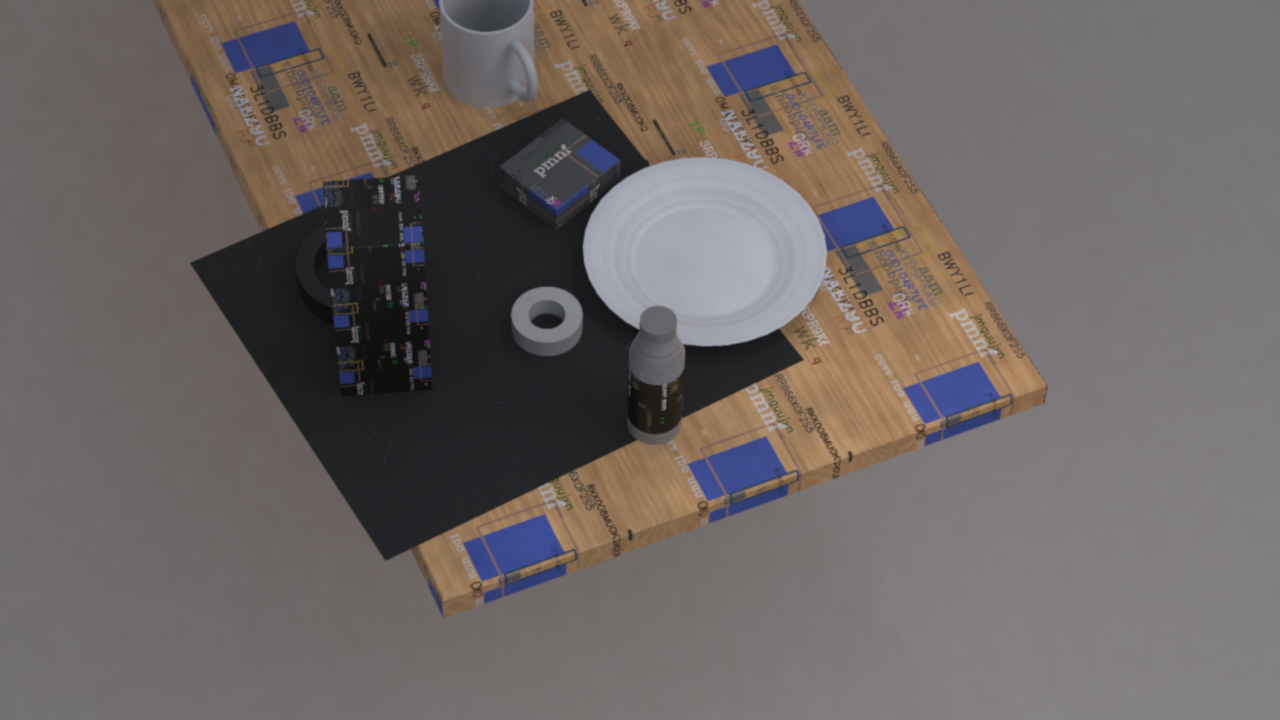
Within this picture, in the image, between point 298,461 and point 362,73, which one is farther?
point 298,461

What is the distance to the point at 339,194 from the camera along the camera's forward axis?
2405 mm

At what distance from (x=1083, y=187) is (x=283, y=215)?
47.49 inches

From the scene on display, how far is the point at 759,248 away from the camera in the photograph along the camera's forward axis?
2629 mm

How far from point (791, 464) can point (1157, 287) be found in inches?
41.46

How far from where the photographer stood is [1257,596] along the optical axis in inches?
124.83

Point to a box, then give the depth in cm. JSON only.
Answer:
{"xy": [378, 284], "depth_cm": 241.2}

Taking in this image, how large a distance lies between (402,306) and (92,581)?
85.9 cm

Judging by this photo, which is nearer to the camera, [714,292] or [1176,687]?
[714,292]

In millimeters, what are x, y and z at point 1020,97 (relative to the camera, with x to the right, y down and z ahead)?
(458, -316, 3597)

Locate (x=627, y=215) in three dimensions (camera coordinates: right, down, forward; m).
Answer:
(-0.011, -0.128, 2.639)

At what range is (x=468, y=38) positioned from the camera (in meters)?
2.661

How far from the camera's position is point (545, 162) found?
265.3 cm

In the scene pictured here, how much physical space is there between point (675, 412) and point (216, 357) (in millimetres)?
996

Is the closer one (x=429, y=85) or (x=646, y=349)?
(x=646, y=349)

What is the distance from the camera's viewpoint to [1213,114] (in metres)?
3.586

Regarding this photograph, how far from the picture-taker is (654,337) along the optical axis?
2399 mm

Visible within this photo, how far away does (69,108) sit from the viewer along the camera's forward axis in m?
3.557
